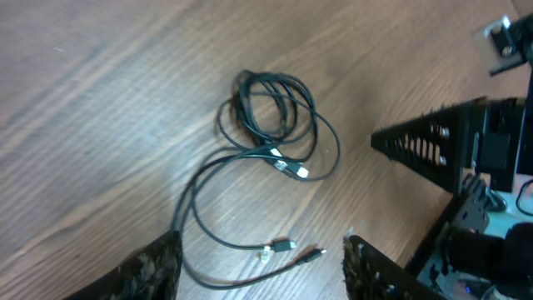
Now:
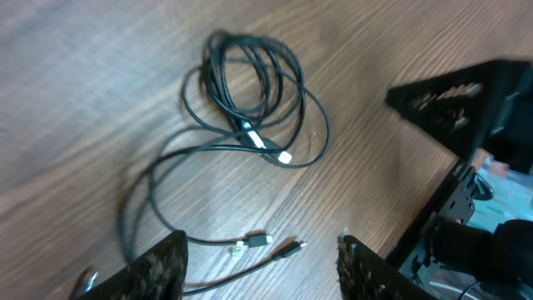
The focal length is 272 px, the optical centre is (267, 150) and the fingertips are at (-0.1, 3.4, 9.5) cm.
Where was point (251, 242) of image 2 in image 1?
[276, 247]
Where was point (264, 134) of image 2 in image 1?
[284, 151]
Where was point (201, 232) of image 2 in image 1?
[233, 237]
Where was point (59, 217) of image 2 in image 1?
[123, 221]
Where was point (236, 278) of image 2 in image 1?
[262, 279]
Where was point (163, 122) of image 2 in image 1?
[202, 144]
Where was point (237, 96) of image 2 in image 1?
[260, 121]
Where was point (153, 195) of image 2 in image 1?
[195, 203]
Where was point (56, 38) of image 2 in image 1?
[124, 83]
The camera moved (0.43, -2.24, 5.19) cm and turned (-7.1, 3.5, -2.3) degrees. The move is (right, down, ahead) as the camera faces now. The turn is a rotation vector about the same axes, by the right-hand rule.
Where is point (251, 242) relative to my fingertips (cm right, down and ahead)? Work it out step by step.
Match in image 1: (276, 247)
Lens distortion: small
Without the rotation = (276, 247) rotated by (7.1, -3.5, 2.3) degrees = (256, 210)
Disparity in y = 210 - 242 = -32 px
Pixels from centre = 210 - 150 = 60 px
Depth = (focal length · move down - pixels from centre · move ahead) / disparity = (272 · (-2.24) - 60 · 5.19) / (-32) = (-609.28 - 311.4) / (-32) = -920.68 / (-32) = 28.8 cm
Right of the camera = (x - centre x) · depth / focal length = (251 - 267) · 28.8 / 272 = -1.7 cm
Down from the camera = (y - centre y) · depth / focal length = (242 - 150) · 28.8 / 272 = 9.7 cm
Offset = (right, down, depth) - fingertips = (-1.7, 9.7, 28.8) - (-0.1, 3.4, 9.5) = (-1.6, 6.3, 19.3) cm
Between the fingers? no
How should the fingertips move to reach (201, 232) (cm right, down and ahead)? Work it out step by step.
Match in image 1: (233, 237)
Lens distortion: small
Without the rotation = (233, 237) rotated by (7.1, -3.5, 2.3) degrees = (215, 200)
Disparity in y = 200 - 232 = -32 px
Pixels from centre = 200 - 150 = 50 px
Depth = (focal length · move down - pixels from centre · move ahead) / disparity = (272 · (-2.24) - 50 · 5.19) / (-32) = (-609.28 - 259.5) / (-32) = -868.78 / (-32) = 27.1 cm
Right of the camera = (x - centre x) · depth / focal length = (201 - 267) · 27.1 / 272 = -6.6 cm
Down from the camera = (y - centre y) · depth / focal length = (232 - 150) · 27.1 / 272 = 8.2 cm
Offset = (right, down, depth) - fingertips = (-6.6, 8.2, 27.1) - (-0.1, 3.4, 9.5) = (-6.5, 4.8, 17.6) cm
Between the fingers? no
